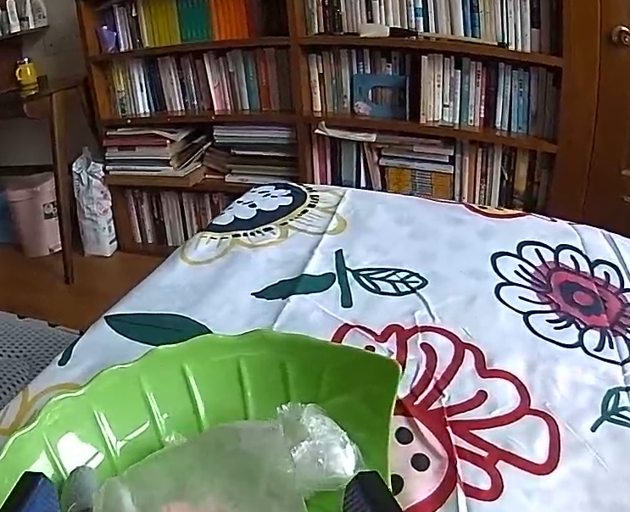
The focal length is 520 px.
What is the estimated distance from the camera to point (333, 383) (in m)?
0.265

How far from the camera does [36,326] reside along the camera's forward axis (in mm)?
908

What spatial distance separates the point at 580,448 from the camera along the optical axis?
253mm

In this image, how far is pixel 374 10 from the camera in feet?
4.775

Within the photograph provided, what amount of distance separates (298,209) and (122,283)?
1.495 meters

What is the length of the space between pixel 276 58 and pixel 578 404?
1.536 meters

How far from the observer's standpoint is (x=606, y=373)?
1.003ft

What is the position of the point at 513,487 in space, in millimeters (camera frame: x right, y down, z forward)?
(106, 111, 234)

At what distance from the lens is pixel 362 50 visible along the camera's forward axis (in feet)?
5.002

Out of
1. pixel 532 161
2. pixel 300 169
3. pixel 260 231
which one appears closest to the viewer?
pixel 260 231

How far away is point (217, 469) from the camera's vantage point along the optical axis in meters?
0.195

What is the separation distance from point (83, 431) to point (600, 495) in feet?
0.897

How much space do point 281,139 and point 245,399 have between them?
1487mm

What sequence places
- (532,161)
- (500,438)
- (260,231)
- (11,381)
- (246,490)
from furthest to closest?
(532,161)
(11,381)
(260,231)
(500,438)
(246,490)

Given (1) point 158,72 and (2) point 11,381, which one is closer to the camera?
(2) point 11,381

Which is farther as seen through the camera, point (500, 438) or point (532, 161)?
point (532, 161)

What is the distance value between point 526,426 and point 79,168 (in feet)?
6.354

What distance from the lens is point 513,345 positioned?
33.2 centimetres

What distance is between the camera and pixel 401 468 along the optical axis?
0.246 meters

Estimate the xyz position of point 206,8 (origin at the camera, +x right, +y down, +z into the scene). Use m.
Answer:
(-0.321, -0.849, 1.607)

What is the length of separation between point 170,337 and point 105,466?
12.4cm

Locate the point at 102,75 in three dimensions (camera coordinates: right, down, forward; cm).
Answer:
(-76.0, -71.2, 177.7)

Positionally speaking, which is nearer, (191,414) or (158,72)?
(191,414)
